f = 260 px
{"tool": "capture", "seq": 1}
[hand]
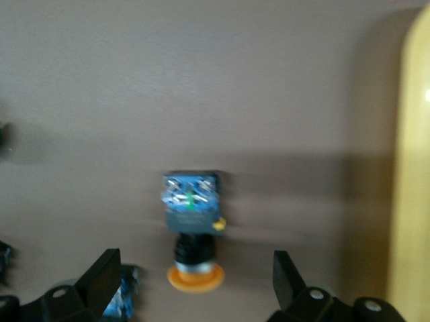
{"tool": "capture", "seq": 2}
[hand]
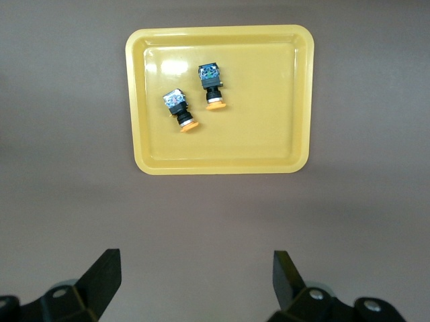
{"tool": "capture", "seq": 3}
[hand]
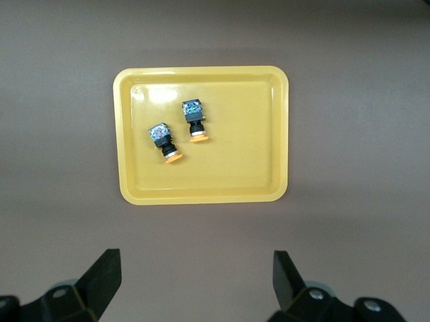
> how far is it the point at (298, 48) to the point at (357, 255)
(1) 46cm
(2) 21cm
1
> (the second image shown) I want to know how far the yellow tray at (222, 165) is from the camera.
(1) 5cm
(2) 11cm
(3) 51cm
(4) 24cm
3
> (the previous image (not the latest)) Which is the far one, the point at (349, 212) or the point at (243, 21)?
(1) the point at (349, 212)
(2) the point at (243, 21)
1
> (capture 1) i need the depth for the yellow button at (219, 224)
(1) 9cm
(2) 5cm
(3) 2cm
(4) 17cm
4
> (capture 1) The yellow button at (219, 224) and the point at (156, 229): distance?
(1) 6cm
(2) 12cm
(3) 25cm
1
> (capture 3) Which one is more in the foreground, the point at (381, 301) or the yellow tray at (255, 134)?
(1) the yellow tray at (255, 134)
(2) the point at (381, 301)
2
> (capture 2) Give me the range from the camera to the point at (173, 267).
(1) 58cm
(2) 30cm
1
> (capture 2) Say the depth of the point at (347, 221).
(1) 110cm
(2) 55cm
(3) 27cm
2
